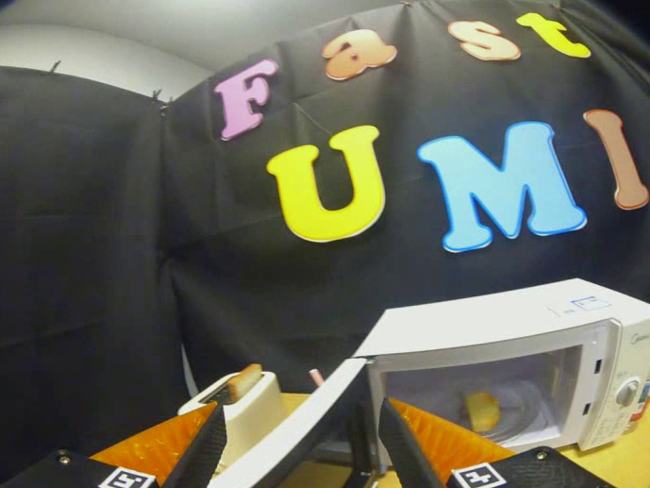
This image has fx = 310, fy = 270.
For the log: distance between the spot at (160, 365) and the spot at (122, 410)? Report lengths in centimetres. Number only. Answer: 22.3
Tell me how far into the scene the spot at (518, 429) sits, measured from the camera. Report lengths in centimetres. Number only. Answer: 29.8
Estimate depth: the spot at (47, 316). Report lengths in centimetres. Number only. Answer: 52.7
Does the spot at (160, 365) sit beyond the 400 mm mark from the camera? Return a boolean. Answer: True
